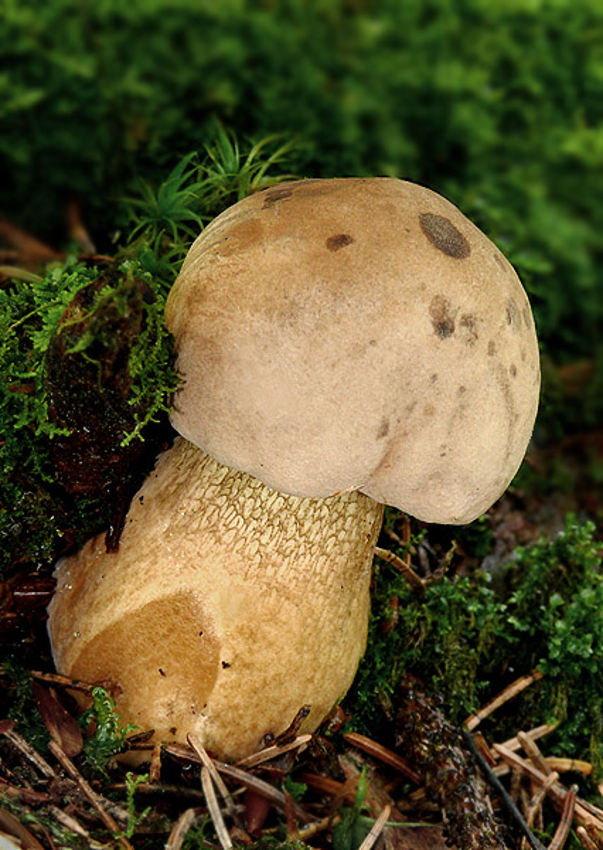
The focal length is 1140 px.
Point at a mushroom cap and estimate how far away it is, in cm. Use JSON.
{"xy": [355, 346], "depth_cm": 15.1}
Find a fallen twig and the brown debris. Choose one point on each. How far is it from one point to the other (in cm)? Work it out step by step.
Fallen twig: at (89, 794), depth ≈ 16.1 cm
Brown debris: at (58, 721), depth ≈ 17.0 cm
Gap across the image ≈ 1.0 cm
Depth gap = 17.0 − 16.1 = 0.9 cm
Straight-line distance = √(gap across the image² + depth gap²) = √(1.0² + 0.9²) = 1.3 cm
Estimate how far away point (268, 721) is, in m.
0.174
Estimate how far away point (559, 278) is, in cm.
26.4
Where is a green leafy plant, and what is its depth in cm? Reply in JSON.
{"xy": [197, 197], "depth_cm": 19.1}
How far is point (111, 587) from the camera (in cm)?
17.5
